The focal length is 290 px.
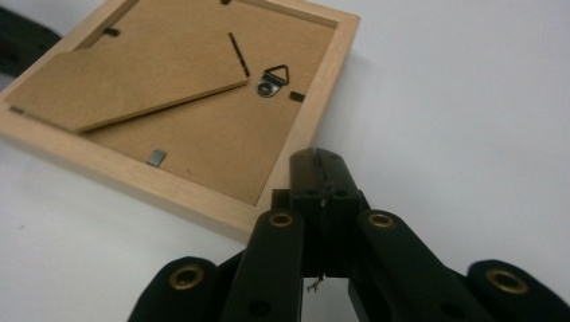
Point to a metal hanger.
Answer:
[273,79]

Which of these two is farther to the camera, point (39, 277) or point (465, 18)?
point (465, 18)

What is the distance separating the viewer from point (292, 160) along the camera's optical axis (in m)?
0.09

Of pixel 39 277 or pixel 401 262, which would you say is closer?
pixel 401 262

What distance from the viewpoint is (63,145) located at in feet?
0.35

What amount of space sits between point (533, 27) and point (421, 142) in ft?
0.44

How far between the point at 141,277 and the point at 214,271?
6.9 cm

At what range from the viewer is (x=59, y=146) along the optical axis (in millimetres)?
107

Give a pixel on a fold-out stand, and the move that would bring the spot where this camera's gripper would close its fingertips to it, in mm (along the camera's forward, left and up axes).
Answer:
(121, 81), offset (10, 77, 42)

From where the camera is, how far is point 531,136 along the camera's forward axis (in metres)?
0.15

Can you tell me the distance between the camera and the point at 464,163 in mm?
141

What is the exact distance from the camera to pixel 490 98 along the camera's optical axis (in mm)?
162

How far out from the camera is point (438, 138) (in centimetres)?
14.8

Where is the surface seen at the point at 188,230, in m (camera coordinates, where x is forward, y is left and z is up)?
(0.120, 0.039, -0.028)

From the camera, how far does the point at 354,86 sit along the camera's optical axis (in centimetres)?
16.2

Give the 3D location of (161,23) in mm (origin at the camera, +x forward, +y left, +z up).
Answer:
(141, 59, 68)

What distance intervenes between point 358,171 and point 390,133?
0.03m

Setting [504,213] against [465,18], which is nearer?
[504,213]
